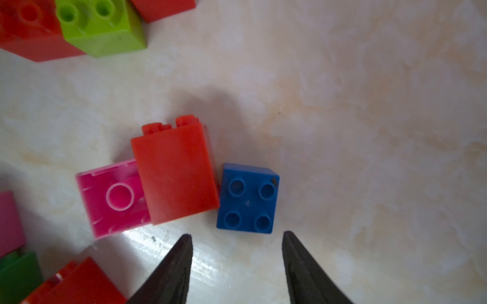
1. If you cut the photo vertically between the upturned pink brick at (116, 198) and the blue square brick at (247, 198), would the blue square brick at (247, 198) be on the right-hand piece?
Yes.
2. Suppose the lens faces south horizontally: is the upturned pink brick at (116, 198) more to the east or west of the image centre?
East.
